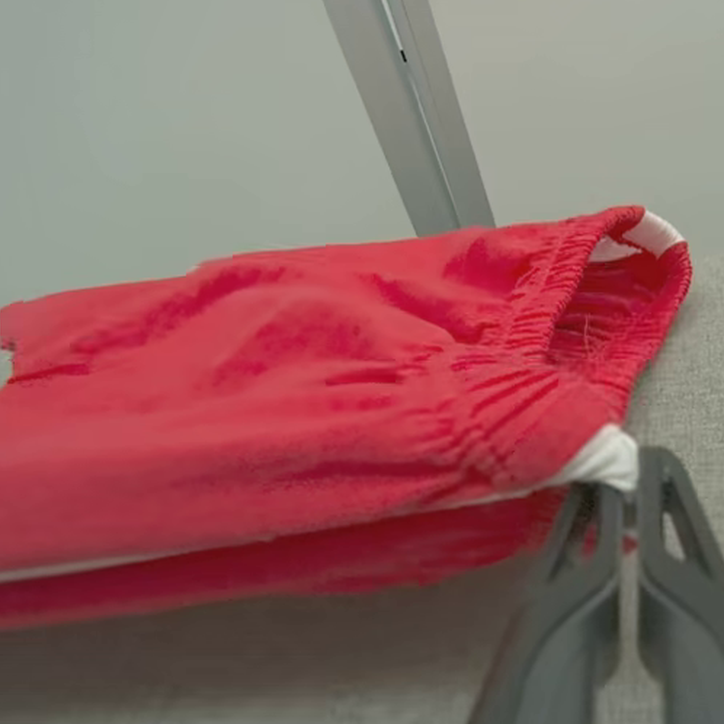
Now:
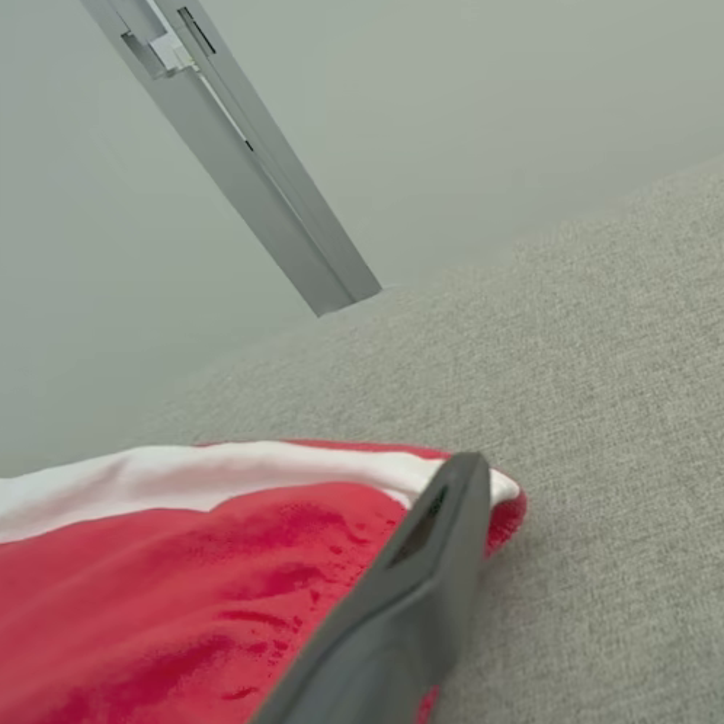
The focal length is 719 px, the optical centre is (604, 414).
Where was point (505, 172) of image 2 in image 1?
[670, 157]
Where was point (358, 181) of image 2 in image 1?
[510, 127]
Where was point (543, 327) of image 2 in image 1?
out of view
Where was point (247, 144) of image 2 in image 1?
[404, 59]
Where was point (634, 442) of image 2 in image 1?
out of view
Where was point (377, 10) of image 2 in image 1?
out of view
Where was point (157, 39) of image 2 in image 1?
out of view
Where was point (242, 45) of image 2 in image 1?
out of view
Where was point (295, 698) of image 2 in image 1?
on the gripper
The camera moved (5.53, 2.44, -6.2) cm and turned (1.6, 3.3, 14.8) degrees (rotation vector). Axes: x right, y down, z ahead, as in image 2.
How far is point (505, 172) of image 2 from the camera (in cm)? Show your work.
Same point in image 1: (670, 157)
Lens distortion: small
With the camera's turn undone = (670, 157) rotated by (-1.6, -3.3, -14.8) degrees = (564, 177)
Disparity in x = 564 - 505 = 59 px
Pixels from centre = 564 - 604 = -40 px
Depth = (focal length · move right - pixels from centre · move ahead) / disparity = (719 · 5.53 - (-40) · (-6.2)) / 59 = (3976.07 - 248) / 59 = 3728.07 / 59 = 63.2 cm
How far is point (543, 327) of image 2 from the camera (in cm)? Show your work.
Same point in image 1: out of view, so can't triangulate
Depth by eye ≈ 26.2 cm
